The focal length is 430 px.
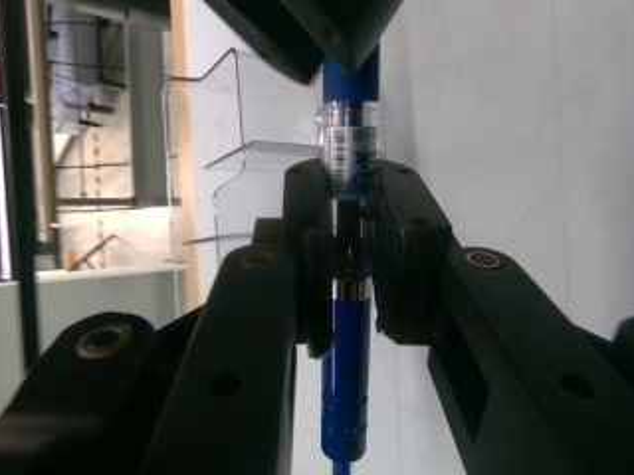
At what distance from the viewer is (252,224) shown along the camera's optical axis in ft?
0.611

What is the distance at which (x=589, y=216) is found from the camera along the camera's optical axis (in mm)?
156

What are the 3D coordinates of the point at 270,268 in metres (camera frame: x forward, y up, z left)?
(0.077, -0.005, 0.008)

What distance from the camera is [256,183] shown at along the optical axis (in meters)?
0.189

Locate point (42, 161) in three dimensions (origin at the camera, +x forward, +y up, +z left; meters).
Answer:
(1.313, 0.235, 0.843)

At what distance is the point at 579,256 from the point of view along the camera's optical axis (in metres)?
0.160

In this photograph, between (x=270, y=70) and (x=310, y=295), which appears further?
(x=270, y=70)

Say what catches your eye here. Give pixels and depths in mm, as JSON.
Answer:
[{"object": "blue pen", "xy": [349, 327], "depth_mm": 108}]

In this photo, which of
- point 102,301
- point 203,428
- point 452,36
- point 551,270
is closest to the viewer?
point 203,428

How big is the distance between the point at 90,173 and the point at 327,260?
3396 millimetres

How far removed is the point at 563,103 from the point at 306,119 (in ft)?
0.359

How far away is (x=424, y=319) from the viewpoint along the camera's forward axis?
8.8 cm

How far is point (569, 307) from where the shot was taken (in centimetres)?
16.4

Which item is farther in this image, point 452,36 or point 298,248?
point 452,36

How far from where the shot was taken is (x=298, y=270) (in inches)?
3.35

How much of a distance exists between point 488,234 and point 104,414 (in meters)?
0.173

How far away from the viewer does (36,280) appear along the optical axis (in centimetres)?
107.7

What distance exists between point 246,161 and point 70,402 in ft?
0.475
